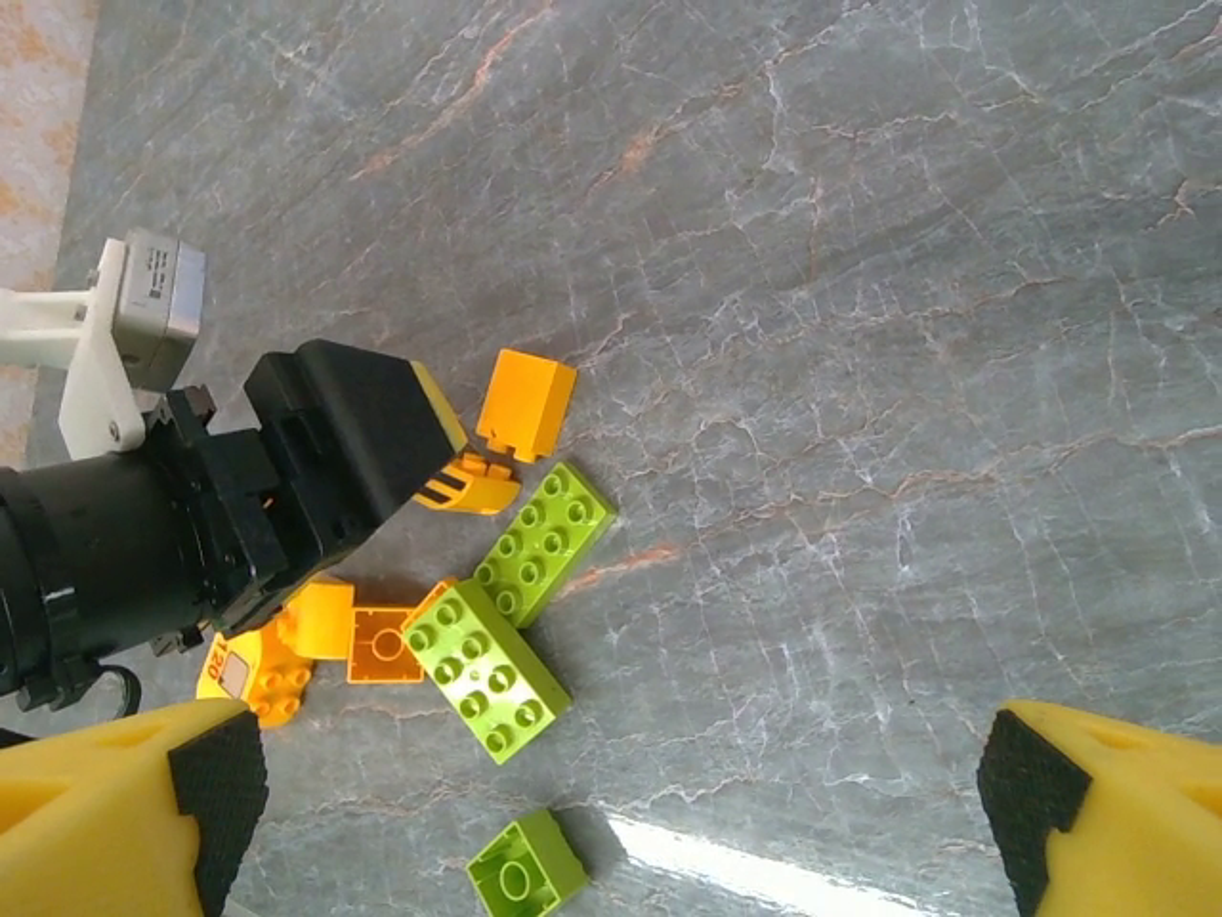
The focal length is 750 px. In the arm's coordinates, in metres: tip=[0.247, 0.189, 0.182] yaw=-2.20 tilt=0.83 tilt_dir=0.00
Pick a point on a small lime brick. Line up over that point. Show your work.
Small lime brick: pixel (526, 874)
Going straight down, the gripper lands at: (909, 649)
Error right in the image ≈ -0.131 m
Error up in the image ≈ -0.082 m
Image right, in the arm's axes = (cos(yaw), sin(yaw)) = (cos(-2.20), sin(-2.20)) = (-0.589, -0.808)
Image up, in the arm's axes = (-sin(yaw), cos(yaw)) = (0.808, -0.589)
Move = error right · image right + error up · image up = -0.131 · (-0.589, -0.808) + (-0.082) · (0.808, -0.589) = (0.011, 0.154) m
Goal = tip + move = (0.247, 0.189) + (0.011, 0.154) = (0.258, 0.343) m
Distance to move = √(0.011² + 0.154²) = 0.154 m
Lined up already (within 0.02 m)? 0.154 ≥ 0.02, so no
